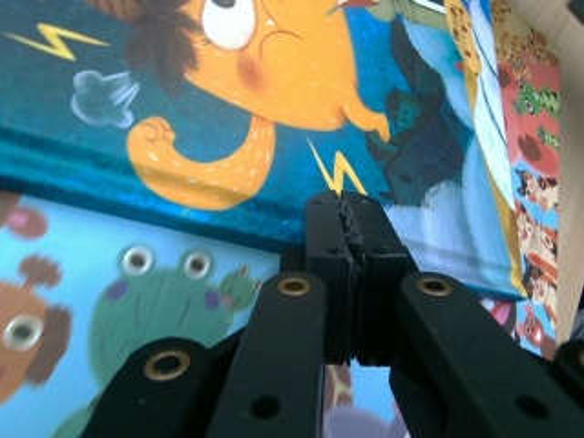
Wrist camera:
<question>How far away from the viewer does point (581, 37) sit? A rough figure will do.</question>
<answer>about 0.29 metres</answer>
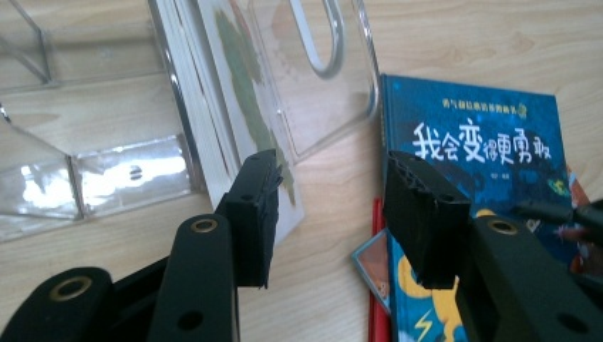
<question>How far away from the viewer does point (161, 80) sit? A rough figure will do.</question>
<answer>about 0.24 metres</answer>
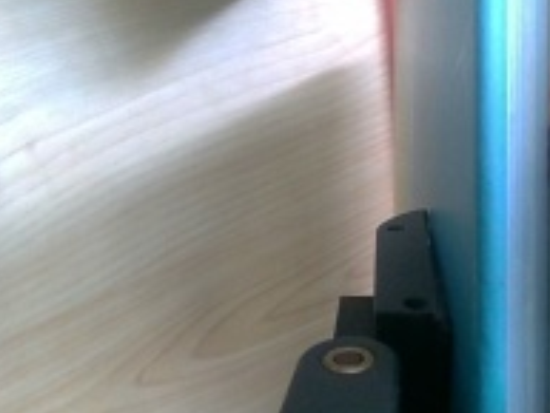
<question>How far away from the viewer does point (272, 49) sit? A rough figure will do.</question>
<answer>about 0.34 metres</answer>
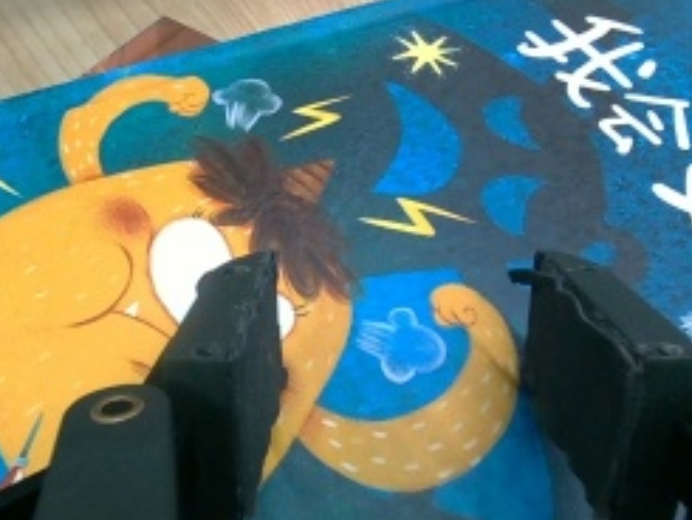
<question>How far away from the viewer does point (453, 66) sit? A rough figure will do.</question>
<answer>about 0.15 metres</answer>
